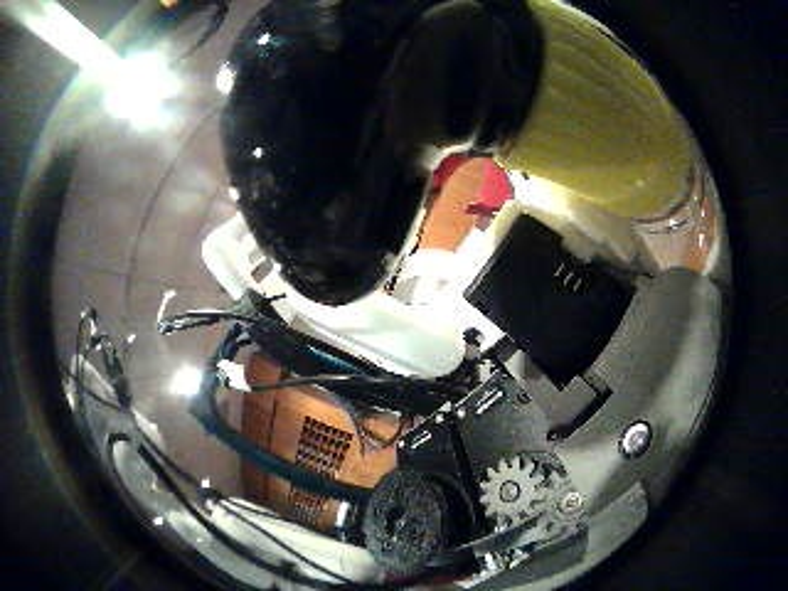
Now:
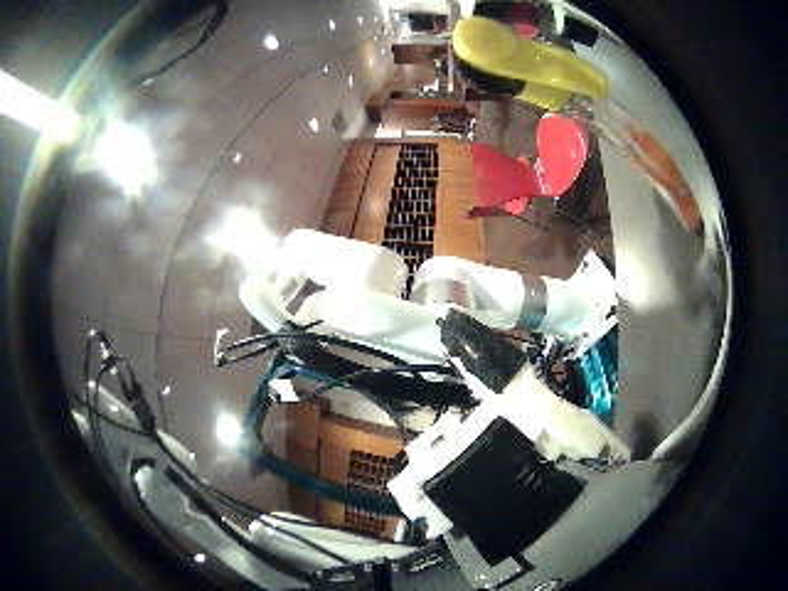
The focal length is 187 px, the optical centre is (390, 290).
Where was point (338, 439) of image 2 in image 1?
[294, 405]
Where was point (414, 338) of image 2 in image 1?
[393, 342]
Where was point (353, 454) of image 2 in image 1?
[305, 421]
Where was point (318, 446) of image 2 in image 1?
[274, 410]
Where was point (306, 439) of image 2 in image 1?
[262, 401]
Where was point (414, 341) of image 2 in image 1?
[392, 344]
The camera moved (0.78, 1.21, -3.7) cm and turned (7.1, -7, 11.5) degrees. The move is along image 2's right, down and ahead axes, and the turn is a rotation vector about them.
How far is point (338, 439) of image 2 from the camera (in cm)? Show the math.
Match in image 1: (294, 405)
Lens distortion: too large to triangulate
Estimated depth ≈ 237.7 cm
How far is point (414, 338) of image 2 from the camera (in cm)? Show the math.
Match in image 1: (393, 342)
Lens distortion: small
Corrected for the turn = (393, 342) rotated by (-7.1, 7, -11.5) degrees = (430, 365)
Parallax in y = 365 − 338 = 27 px
Pixels from centre = 365 − 290 = 75 px
Depth = (focal length × move down − pixels from centre × move ahead) ÷ parallax = (187 × 1.21 − 75 × (-3.7)) ÷ 27 = (226.27 − (-277.5)) ÷ 27 = 503.77 ÷ 27 = 18.7 cm
